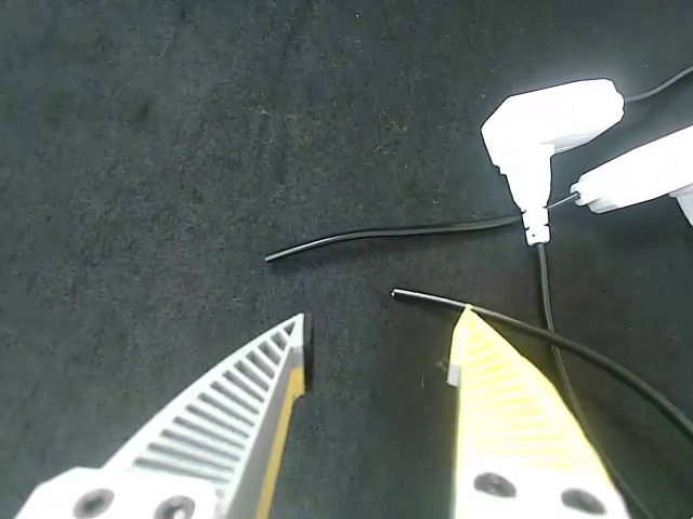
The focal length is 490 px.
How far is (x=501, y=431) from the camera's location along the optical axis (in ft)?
0.296

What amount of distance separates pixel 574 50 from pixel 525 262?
107 mm

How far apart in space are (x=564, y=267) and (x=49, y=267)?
0.672 ft

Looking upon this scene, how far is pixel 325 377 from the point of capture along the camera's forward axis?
0.609 ft

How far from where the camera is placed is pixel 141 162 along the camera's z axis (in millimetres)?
204

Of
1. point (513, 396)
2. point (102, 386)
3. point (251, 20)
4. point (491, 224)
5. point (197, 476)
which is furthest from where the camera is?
point (251, 20)

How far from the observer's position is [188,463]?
0.082 metres

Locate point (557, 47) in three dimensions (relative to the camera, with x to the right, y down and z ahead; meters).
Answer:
(0.103, -0.096, 0.230)

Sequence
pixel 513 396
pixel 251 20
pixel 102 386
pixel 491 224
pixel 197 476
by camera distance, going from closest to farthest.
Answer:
pixel 197 476, pixel 513 396, pixel 102 386, pixel 491 224, pixel 251 20

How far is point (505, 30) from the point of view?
0.230 metres

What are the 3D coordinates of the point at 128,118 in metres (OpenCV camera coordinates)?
(-0.087, -0.057, 0.208)

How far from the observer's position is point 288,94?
21.5cm

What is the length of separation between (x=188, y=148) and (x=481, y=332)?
14.2 cm

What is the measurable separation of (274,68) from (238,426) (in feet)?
0.561

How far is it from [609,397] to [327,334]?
111 millimetres

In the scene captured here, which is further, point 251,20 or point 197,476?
point 251,20

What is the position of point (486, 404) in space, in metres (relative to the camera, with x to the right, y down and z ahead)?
(0.030, 0.030, 0.099)

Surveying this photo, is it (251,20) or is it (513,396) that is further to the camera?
(251,20)

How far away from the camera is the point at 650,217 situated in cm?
21.1

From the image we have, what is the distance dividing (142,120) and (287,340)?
13.8 centimetres

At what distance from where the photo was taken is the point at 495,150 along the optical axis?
207 millimetres

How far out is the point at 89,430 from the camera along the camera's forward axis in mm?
177
